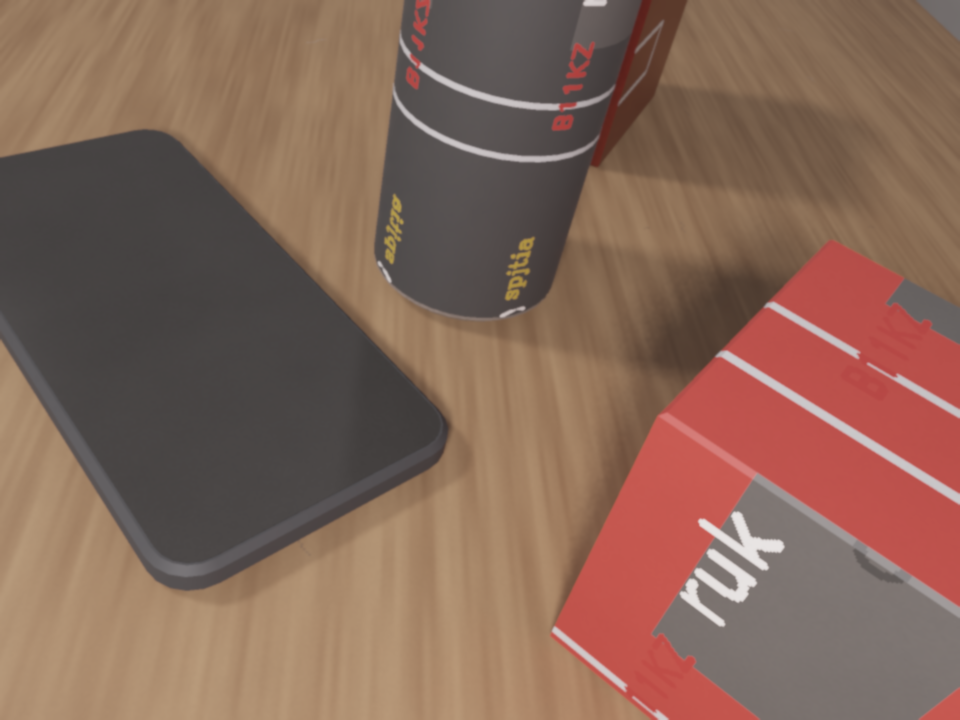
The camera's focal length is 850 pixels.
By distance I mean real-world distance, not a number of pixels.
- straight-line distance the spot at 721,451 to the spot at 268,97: 236 millimeters
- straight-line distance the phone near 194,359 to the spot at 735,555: 127 millimeters
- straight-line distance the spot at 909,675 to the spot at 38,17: 339 millimeters
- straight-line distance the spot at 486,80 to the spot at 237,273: 82 millimeters
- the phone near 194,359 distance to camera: 194 millimeters
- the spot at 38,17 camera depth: 311 millimeters
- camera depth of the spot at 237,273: 218 millimeters
